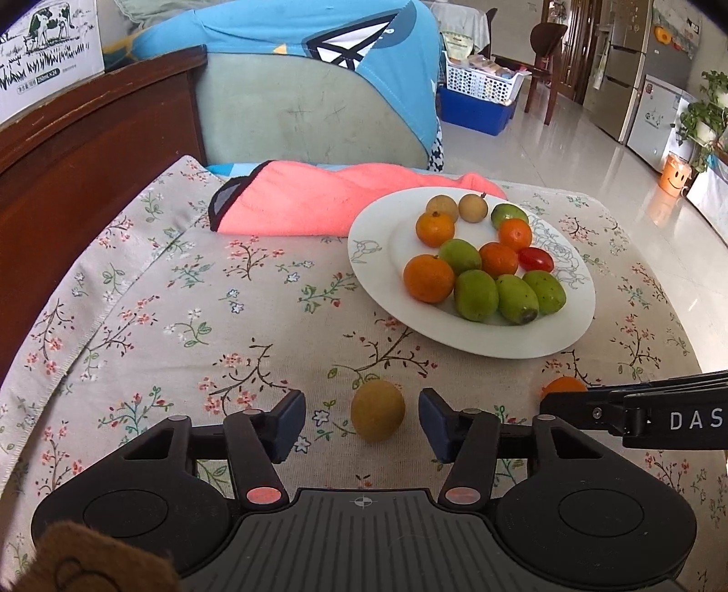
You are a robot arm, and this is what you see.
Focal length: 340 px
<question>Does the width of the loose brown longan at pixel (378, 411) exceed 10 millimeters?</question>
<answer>yes</answer>
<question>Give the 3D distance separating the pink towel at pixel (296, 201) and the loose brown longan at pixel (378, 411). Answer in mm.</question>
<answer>I get 205 millimeters.</answer>
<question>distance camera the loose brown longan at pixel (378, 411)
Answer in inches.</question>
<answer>I'd estimate 6.2 inches.</answer>
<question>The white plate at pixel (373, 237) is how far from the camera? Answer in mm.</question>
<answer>The camera is 261 millimeters from the white plate at pixel (373, 237).</answer>
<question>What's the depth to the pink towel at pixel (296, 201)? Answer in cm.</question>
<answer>Close to 28.4 centimeters.</answer>
